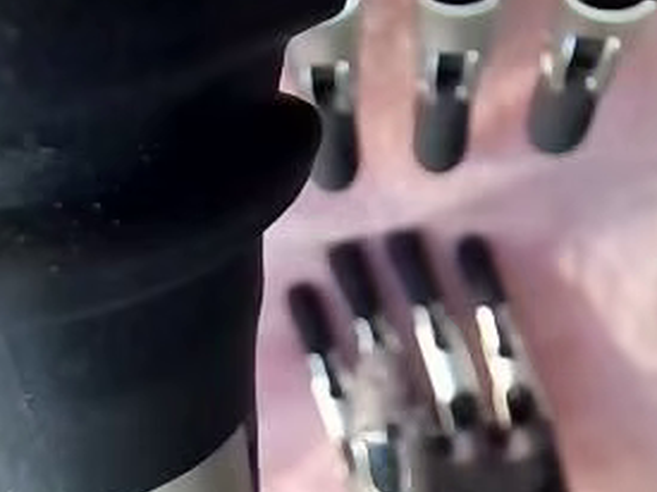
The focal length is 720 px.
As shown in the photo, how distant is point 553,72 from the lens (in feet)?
0.541

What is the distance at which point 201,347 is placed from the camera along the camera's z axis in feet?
0.217

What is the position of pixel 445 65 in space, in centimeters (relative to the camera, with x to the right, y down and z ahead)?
(2.8, -4.3, 17.0)

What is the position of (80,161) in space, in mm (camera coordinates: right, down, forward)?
(-18, -6, 54)

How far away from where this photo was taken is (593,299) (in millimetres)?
278

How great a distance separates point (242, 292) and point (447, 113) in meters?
0.132

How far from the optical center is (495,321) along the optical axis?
10.30 inches

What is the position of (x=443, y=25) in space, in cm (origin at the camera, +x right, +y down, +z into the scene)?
(2.5, -4.8, 15.7)

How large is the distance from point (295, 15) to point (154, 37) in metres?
0.015

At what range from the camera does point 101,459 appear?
6.6 centimetres

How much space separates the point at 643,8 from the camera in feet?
0.447

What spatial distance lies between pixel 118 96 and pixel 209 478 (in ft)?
0.131

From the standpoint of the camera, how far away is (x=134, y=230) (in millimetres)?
56

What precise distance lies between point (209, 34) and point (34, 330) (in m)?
0.026

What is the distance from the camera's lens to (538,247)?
26.5 centimetres

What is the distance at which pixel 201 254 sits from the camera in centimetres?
6.0
